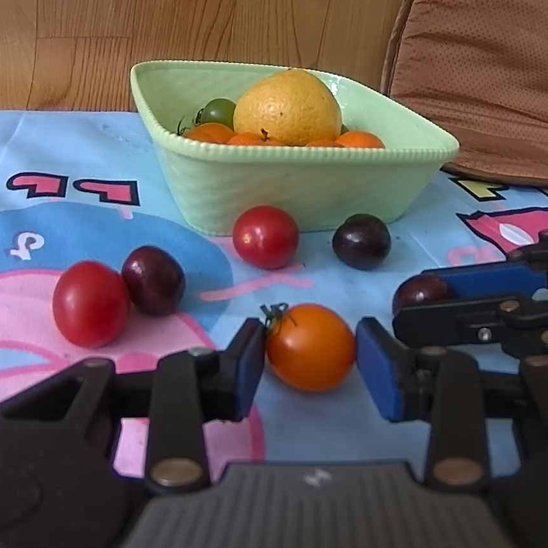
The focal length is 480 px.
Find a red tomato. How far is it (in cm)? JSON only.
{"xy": [89, 294], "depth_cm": 14.1}
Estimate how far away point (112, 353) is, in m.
0.15
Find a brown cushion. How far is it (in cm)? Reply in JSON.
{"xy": [505, 52], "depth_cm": 47.1}
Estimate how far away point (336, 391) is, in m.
0.16
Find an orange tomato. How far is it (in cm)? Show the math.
Pixel: (310, 346)
Opposite edges: (311, 304), (311, 392)
Span in the image = 392 − 304 = 88 px
Physical span ≈ 2.9 cm
Depth = focal length × physical span / span in the image = 480 × 2.9 / 88 = 15.8 cm
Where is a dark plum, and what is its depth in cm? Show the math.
Pixel: (153, 277)
Opposite edges: (141, 247), (169, 314)
Span in the image = √((169 − 141)² + (314 − 247)²) = 73 px
Physical span ≈ 2.7 cm
Depth = focal length × physical span / span in the image = 480 × 2.7 / 73 = 17.8 cm
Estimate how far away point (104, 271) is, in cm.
15.0
